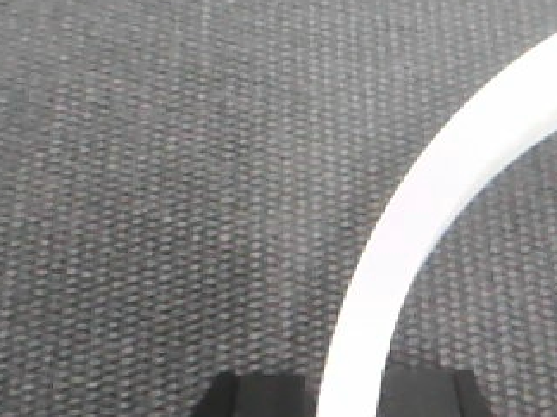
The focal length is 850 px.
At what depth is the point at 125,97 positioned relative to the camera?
0.150m

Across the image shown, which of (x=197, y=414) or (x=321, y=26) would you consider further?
(x=321, y=26)

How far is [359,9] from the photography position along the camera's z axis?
0.156 meters

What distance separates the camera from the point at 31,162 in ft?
0.480

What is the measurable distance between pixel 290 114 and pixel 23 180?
4.6cm

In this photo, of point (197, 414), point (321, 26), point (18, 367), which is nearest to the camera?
point (197, 414)

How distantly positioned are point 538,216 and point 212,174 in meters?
0.055

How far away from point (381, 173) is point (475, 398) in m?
0.051

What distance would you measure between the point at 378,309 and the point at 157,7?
0.077m

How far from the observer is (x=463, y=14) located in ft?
0.507

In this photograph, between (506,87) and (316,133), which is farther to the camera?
(316,133)

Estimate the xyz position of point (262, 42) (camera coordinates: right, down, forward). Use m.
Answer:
(-0.003, -0.030, 0.153)

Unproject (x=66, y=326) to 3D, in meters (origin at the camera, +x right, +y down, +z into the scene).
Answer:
(-0.033, 0.018, 0.136)

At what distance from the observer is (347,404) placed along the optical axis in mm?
103

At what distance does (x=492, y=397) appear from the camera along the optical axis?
5.10 inches

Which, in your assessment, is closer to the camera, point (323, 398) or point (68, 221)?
point (323, 398)

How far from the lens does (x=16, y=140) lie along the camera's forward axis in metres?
0.148

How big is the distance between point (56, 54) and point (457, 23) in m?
0.072

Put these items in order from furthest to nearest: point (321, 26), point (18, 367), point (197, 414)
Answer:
point (321, 26) → point (18, 367) → point (197, 414)

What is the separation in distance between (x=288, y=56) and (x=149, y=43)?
0.082 ft

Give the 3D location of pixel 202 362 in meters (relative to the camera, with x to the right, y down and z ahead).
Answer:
(-0.012, 0.024, 0.133)

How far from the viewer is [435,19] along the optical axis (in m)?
0.154

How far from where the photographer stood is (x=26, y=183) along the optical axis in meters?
0.145
